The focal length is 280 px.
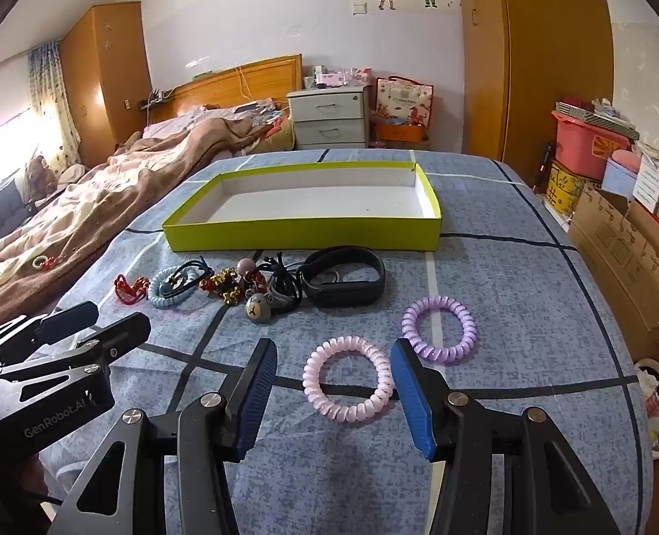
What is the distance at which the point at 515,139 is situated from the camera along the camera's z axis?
83.6 centimetres

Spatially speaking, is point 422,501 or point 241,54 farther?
point 241,54

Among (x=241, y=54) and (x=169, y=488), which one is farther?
(x=241, y=54)

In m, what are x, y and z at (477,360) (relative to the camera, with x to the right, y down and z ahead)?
(0.092, 0.057, 0.148)

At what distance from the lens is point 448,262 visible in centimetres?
22.2

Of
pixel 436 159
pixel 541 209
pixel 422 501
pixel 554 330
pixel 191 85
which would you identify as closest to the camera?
pixel 422 501

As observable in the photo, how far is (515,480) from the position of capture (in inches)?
1.82

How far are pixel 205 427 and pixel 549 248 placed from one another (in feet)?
1.029

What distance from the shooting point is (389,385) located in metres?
0.141

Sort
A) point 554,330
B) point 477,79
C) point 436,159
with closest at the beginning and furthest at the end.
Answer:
1. point 554,330
2. point 436,159
3. point 477,79

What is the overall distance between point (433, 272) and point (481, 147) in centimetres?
128.4

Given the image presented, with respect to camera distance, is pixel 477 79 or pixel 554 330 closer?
pixel 554 330

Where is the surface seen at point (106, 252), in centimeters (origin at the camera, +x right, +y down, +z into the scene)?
(-30.2, -2.3, 28.8)

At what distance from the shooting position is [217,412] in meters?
0.069

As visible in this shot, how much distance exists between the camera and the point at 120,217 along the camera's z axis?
1.781 feet

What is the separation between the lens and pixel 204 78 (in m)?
1.593

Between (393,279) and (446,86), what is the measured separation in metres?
1.799

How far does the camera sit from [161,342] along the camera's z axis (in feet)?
0.577

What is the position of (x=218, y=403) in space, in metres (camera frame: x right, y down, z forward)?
(-0.033, 0.040, 0.071)

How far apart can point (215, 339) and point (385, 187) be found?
0.885ft

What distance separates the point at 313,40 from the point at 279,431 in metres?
2.037

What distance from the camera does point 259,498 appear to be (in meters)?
0.097

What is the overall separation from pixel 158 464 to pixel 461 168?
1.561 ft
